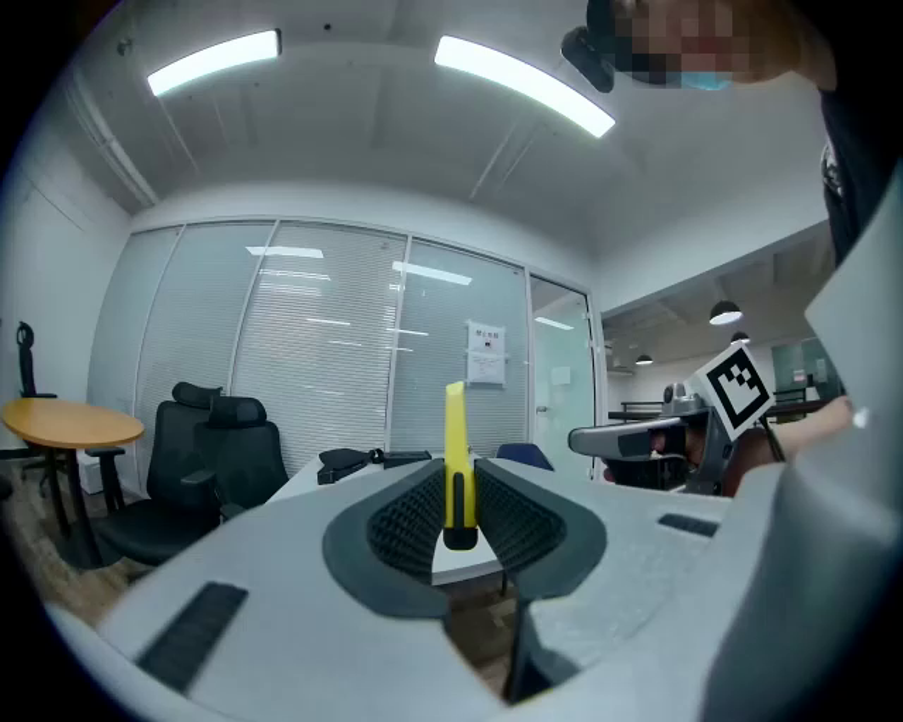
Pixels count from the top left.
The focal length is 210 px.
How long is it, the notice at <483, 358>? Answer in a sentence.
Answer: The estimated length of the notice at <483, 358> is 0.45 meters.
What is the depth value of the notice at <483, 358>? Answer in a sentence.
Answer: The notice at <483, 358> appears at a camera distance of 1.53 meters.
